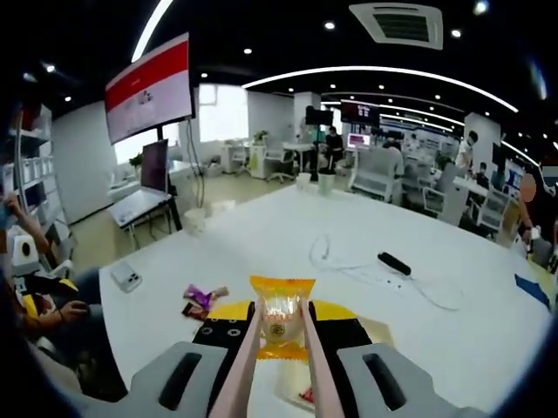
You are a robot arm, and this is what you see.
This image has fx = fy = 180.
how far away is the point at (432,185) from the camera in this shot
A: 5.7 ft B: 3.8 ft
A
how far away is the point at (286,91) from the camera in this shot
A: 17.3 ft B: 10.9 ft
A
how far away is the point at (248,89) from the camera in this shot
A: 15.2 ft B: 7.5 ft
A
